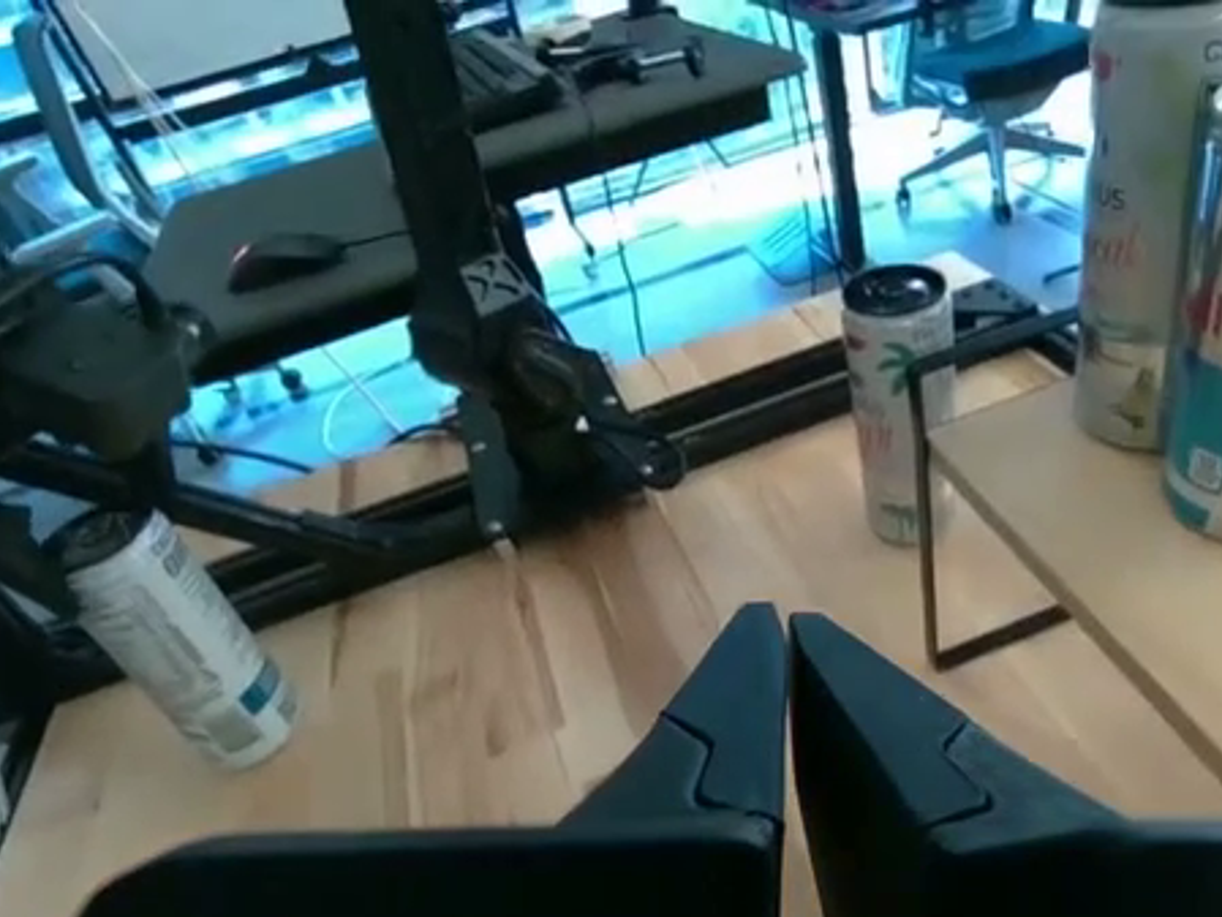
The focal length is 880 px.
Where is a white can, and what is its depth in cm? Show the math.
Location: (161, 621)
Opposite edges: (82, 514), (264, 758)
Size in the image = sqrt((264 - 82)^2 + (758 - 514)^2) = 304 px
Physical size: about 16.0 cm
Distance from the camera = focal length * physical size / size in the image = 880 * 16.0 / 304 = 46.3 cm
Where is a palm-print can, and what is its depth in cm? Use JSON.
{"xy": [899, 325], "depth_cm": 44.1}
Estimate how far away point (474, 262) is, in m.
0.529
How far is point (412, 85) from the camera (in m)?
0.467
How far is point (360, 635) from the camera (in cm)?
56.7
